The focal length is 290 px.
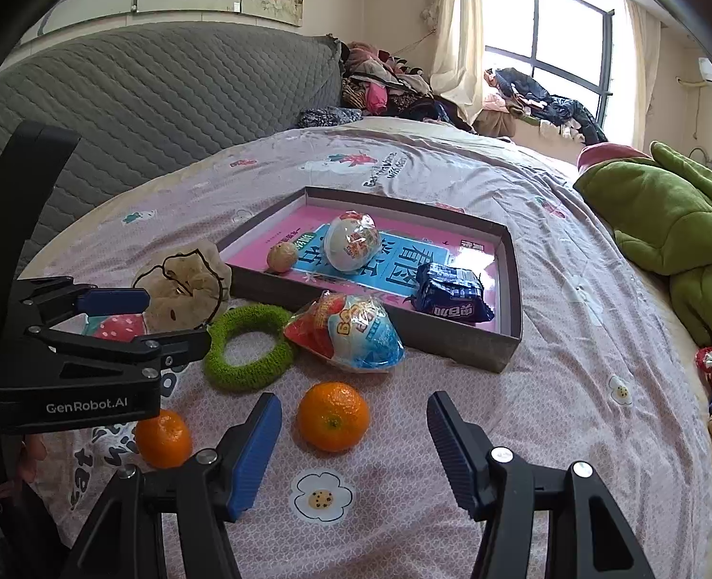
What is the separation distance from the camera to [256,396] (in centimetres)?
17.7

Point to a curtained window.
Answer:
(569, 49)

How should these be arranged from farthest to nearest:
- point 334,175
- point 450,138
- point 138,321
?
1. point 450,138
2. point 334,175
3. point 138,321

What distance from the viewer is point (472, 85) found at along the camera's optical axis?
186.3cm

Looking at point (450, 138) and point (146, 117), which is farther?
point (450, 138)

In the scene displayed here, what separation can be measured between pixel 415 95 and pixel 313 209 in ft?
5.899

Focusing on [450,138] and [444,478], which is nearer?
[444,478]

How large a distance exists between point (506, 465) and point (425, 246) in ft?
0.998

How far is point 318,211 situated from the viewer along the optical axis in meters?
0.423

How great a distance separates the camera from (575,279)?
313mm

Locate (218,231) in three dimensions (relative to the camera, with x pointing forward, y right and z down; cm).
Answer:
(36.3, -18.5, -8.2)

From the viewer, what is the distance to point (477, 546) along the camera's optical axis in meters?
0.103

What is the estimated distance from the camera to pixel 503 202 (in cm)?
49.8

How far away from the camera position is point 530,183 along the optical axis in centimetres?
58.7

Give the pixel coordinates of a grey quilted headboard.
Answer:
[158, 97]

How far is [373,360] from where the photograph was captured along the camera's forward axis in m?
0.176

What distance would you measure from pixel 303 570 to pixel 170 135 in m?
1.003

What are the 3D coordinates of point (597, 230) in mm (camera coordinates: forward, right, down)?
(415, 460, -130)

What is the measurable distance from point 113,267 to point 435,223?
458 mm
